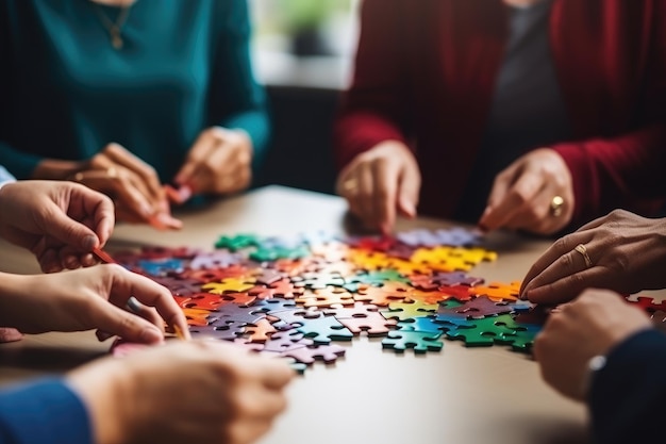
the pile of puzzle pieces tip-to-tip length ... 0.49 meters
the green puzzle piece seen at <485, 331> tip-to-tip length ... 0.08 meters
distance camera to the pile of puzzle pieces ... 1.44 meters
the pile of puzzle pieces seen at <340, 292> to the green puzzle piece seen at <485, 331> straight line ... 0.19 meters
